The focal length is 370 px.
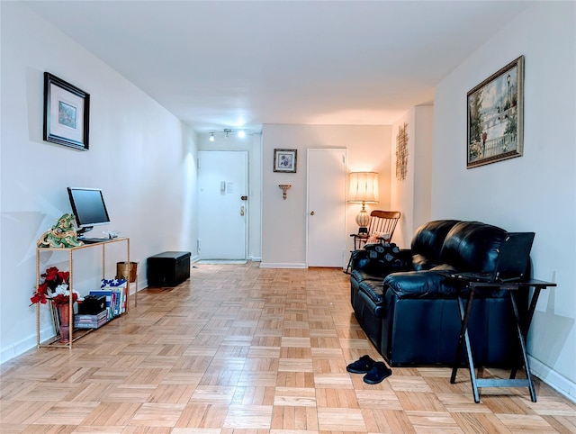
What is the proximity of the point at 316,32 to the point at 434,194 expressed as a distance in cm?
224

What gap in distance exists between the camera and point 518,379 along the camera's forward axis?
80.2 inches

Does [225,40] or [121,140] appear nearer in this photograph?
[225,40]

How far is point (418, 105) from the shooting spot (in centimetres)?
484

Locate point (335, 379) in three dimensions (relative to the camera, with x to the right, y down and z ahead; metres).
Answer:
(0.28, 0.97, 2.18)

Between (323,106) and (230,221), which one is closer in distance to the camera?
(323,106)

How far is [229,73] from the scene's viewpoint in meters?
3.76

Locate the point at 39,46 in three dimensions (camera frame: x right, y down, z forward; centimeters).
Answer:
(-181, -124, 267)

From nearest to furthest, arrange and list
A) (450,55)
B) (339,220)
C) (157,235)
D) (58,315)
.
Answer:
1. (58,315)
2. (450,55)
3. (157,235)
4. (339,220)

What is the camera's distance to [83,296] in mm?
3215

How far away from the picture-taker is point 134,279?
4043 millimetres

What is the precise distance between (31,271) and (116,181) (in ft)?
4.66

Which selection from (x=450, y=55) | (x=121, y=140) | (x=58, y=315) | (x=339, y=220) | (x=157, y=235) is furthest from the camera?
(x=339, y=220)

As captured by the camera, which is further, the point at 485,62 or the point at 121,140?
the point at 121,140

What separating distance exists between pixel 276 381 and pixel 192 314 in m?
1.56

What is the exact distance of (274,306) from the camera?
3.78 meters

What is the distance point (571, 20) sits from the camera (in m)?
2.03

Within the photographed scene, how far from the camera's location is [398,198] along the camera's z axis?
563 cm

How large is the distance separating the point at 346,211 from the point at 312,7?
3.93 meters

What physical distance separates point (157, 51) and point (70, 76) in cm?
74

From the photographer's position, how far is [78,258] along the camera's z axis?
3158 mm

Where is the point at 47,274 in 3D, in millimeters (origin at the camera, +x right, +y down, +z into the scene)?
(-1746, 414, 2654)

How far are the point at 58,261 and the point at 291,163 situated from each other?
3909 mm
